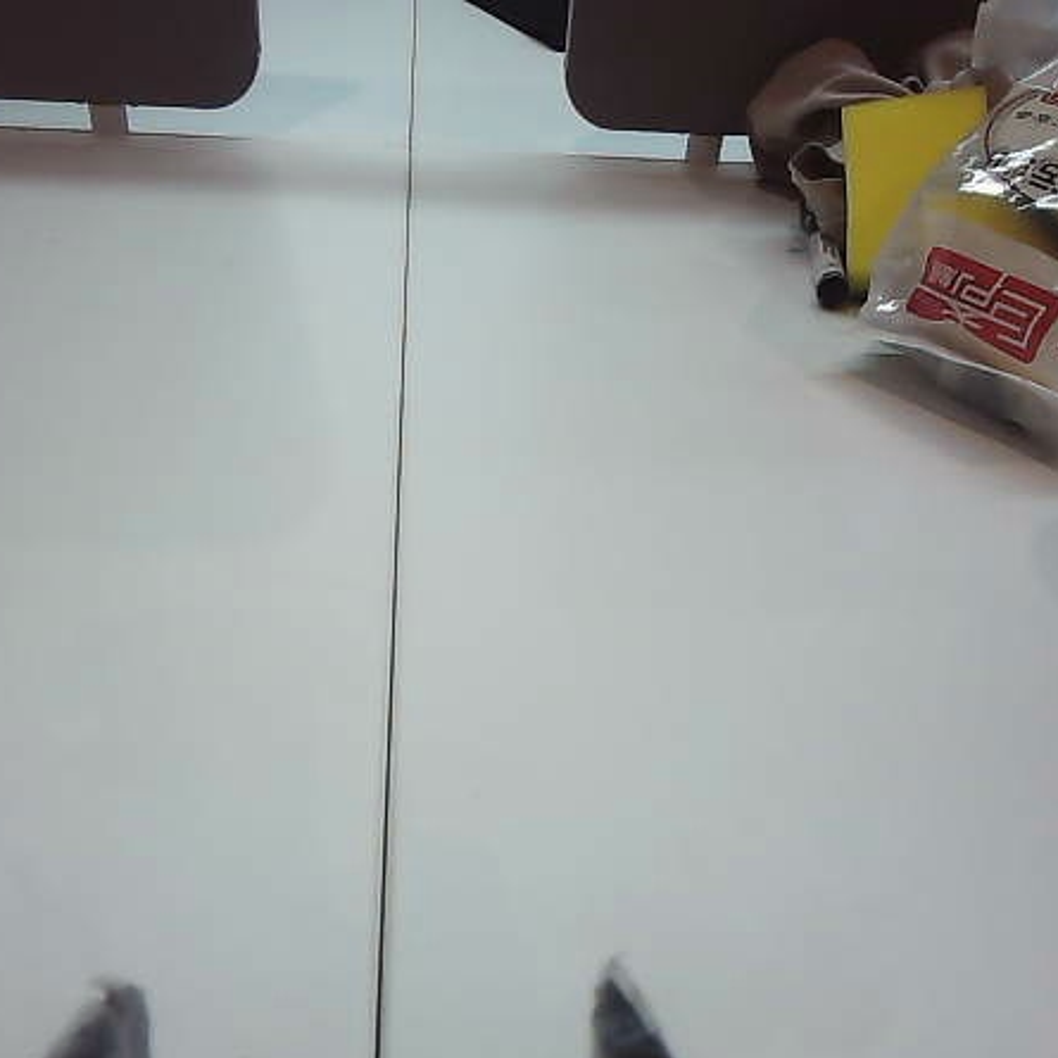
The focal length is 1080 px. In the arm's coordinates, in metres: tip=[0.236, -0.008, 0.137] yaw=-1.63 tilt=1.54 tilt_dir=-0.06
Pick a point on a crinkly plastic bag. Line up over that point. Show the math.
Crinkly plastic bag: pixel (1049, 272)
Going straight down, the gripper lands: below the picture
Gap right in the picture ≈ 0.230 m
Gap up in the picture ≈ 0.370 m
Picture right, in the arm's axes = (cos(yaw), sin(yaw)) = (cos(-1.63), sin(-1.63)) = (-0.059, -0.998)
Picture up, in the arm's axes = (-sin(yaw), cos(yaw)) = (0.998, -0.059)
Move = gap right × picture right + gap up × picture up = 0.230 × (-0.059, -0.998) + 0.370 × (0.998, -0.059) = (0.356, -0.251) m
New position = tip + move = (0.236, -0.008) + (0.356, -0.251) = (0.592, -0.259) m
Length of the move = √(0.356² + (-0.251)²) = 0.436 m
Lined up before moving (within 0.02 m)? 0.436 ≥ 0.02, so no
